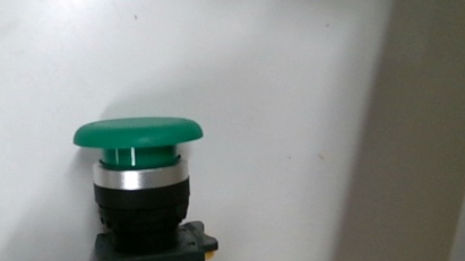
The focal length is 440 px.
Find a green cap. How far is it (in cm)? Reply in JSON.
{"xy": [136, 142], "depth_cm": 11.5}
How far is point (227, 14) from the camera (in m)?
0.151
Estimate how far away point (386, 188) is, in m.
0.168
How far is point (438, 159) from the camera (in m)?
0.171
